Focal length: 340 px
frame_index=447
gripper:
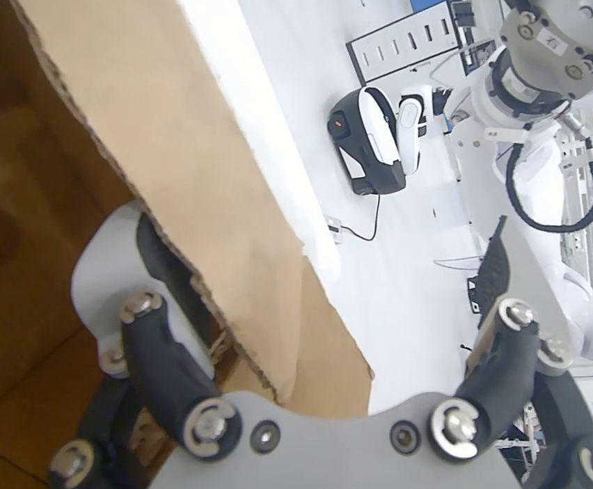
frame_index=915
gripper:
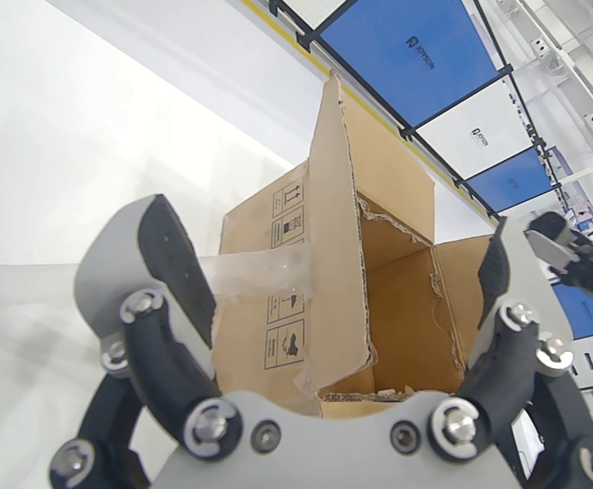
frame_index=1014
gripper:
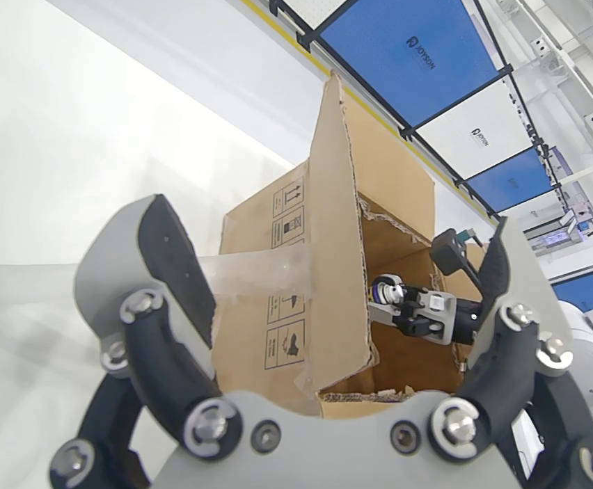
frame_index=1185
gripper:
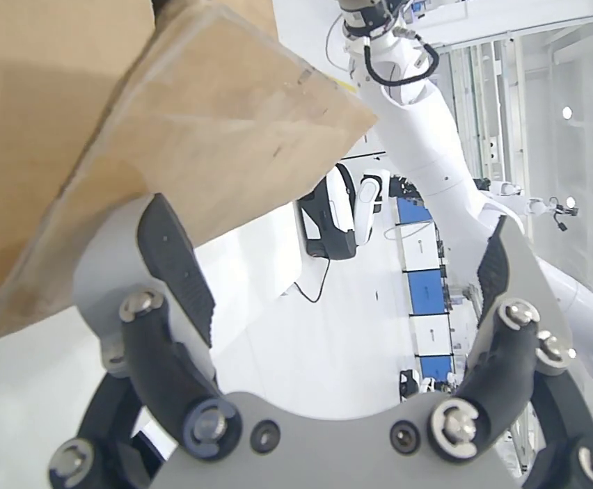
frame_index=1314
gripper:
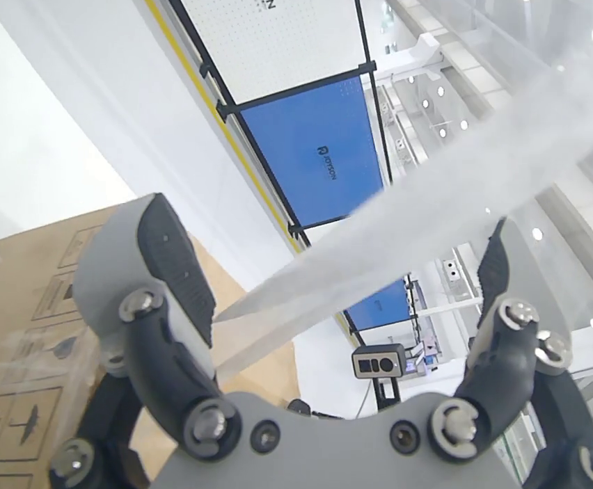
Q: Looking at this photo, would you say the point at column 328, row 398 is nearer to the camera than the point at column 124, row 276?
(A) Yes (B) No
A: B
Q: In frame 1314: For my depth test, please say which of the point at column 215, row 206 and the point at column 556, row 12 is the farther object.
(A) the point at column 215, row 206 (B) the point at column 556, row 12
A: B
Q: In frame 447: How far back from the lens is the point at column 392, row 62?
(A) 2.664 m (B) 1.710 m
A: A
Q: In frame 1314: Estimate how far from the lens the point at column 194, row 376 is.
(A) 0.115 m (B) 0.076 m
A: B
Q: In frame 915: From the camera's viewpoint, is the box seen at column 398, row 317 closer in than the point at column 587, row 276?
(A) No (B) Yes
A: A
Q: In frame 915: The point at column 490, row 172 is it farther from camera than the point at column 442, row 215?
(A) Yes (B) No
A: A
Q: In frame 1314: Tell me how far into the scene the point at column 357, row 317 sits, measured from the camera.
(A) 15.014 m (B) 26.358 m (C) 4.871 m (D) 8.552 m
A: C
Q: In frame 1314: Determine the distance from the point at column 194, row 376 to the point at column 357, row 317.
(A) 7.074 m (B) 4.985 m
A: B
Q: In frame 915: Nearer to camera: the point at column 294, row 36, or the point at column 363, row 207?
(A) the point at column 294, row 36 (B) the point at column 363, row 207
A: B
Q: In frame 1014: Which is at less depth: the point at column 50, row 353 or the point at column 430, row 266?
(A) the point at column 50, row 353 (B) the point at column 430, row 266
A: A
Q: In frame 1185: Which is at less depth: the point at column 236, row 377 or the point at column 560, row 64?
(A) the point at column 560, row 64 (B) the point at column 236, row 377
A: B
